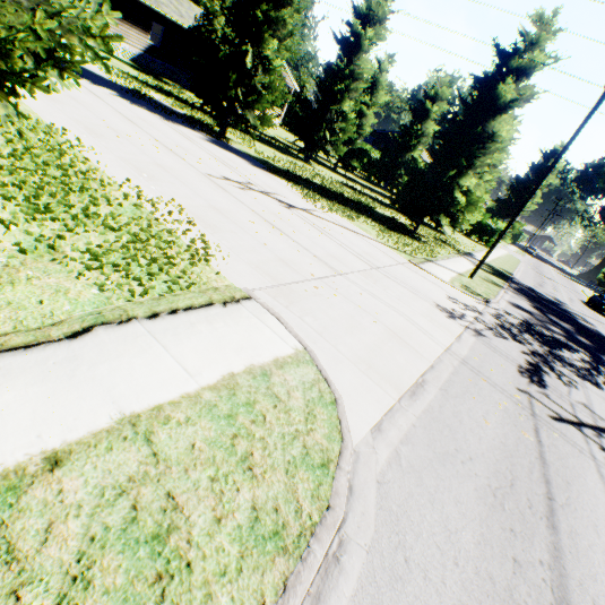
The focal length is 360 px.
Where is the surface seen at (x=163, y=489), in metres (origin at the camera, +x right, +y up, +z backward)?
(-1.11, -1.50, -3.02)

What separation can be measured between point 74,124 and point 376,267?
9512mm

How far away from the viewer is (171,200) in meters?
8.59

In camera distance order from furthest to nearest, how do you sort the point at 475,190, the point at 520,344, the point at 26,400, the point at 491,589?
the point at 475,190
the point at 520,344
the point at 491,589
the point at 26,400

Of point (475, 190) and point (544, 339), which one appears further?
point (475, 190)

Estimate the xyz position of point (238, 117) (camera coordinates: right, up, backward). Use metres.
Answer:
(-3.26, 9.55, -18.57)

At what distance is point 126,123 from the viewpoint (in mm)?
12652

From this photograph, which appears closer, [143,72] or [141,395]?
[141,395]

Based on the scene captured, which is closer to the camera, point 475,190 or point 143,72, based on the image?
point 475,190

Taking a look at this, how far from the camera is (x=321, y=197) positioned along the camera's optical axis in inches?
702

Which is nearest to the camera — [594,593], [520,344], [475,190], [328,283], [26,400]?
[26,400]

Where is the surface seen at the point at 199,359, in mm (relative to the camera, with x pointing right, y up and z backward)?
(-1227, -676, -4443)

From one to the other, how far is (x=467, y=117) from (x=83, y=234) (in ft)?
67.0

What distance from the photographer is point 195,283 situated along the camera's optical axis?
593cm

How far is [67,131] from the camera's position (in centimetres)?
929

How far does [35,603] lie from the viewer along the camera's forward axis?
7.20 ft

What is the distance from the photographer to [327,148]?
87.8 ft

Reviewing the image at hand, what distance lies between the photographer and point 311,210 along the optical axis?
1439cm

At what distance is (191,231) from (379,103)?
29685mm

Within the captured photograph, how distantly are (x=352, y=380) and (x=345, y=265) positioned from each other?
17.7 ft

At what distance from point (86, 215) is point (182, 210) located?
218 cm

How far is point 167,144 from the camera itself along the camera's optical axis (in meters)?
12.9

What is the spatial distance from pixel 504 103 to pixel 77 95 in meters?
18.7
